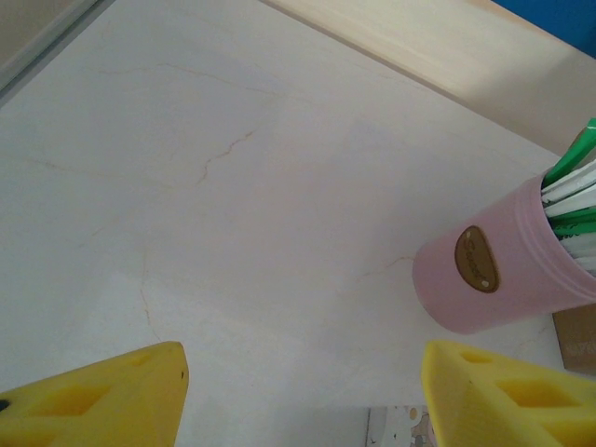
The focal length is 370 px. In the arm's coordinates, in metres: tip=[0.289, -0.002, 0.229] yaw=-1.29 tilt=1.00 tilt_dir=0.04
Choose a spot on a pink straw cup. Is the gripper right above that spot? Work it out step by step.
Pink straw cup: at (494, 271)
Going straight down, the gripper lands at: (205, 402)
Offset right in the picture: about 0.203 m
Offset up in the picture: about 0.090 m
Picture right, in the arm's axes = (cos(yaw), sin(yaw)) = (cos(-1.29), sin(-1.29)) = (0.277, -0.961)
Picture up, in the arm's axes = (-sin(yaw), cos(yaw)) = (0.961, 0.277)
Move = offset right * picture right + offset up * picture up = 0.203 * (0.277, -0.961) + 0.090 * (0.961, 0.277) = (0.143, -0.170) m
New position = tip + move = (0.289, -0.002) + (0.143, -0.170) = (0.432, -0.172) m
Distance to move = sqrt(0.143^2 + (-0.170)^2) = 0.222 m
Lined up (within 0.02 m)? 0.222 >= 0.02, so no
